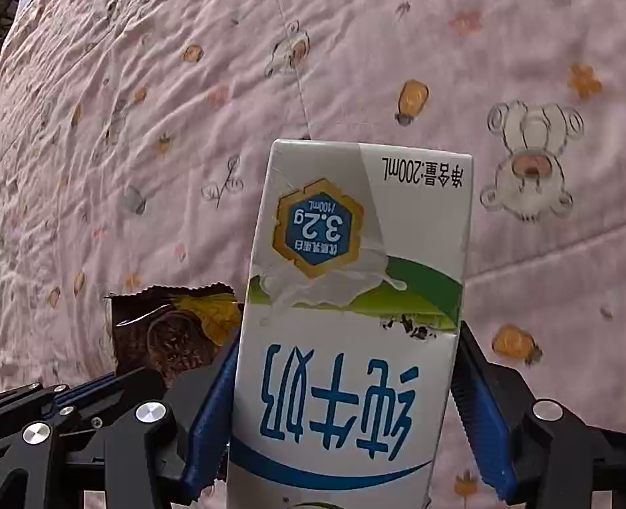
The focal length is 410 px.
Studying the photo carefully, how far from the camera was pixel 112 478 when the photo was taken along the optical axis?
5.9 centimetres

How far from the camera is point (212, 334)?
176mm

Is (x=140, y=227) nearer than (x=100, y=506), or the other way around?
(x=140, y=227)

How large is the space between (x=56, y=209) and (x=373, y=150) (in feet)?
1.313

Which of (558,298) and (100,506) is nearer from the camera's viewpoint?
(558,298)

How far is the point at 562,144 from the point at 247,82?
19.5 centimetres

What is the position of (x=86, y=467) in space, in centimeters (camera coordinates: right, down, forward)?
(-4.7, 4.4, 6.6)

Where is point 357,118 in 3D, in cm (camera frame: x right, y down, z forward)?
(2.3, -7.2, 20.8)

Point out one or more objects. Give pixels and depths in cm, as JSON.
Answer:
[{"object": "pink quilt", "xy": [547, 50], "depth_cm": 15.5}, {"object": "wrapper", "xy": [167, 330], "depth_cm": 17.8}, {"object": "white milk carton", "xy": [347, 350], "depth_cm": 9.1}]

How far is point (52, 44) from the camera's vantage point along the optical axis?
0.438 m

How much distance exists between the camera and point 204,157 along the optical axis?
0.265 m

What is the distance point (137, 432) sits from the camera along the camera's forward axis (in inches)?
2.85

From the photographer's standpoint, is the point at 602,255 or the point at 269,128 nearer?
the point at 602,255

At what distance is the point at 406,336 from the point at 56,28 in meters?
0.633

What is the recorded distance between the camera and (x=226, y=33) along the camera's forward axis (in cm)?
26.6

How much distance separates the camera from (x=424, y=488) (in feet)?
0.272

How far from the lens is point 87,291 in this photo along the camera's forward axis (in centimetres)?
32.9

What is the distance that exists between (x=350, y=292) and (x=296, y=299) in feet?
0.042
